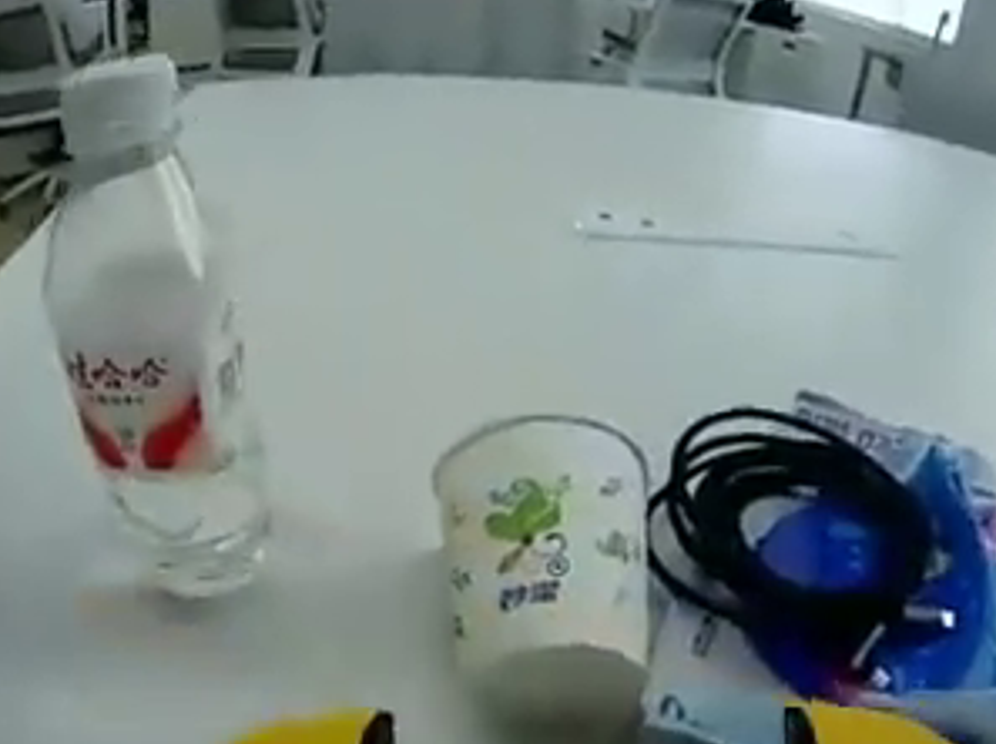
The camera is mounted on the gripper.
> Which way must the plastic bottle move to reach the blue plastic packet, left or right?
right
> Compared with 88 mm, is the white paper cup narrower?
yes
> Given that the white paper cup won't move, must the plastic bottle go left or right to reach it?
right
